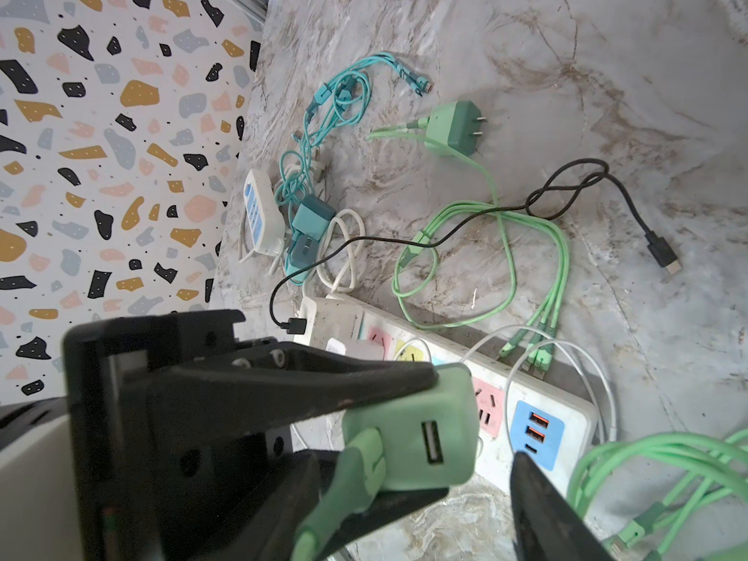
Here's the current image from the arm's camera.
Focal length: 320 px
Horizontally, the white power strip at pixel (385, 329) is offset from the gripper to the left.
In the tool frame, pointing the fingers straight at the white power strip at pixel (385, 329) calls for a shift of 3.2 cm left and 9.5 cm down.
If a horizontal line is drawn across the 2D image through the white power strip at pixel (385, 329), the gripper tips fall below it.
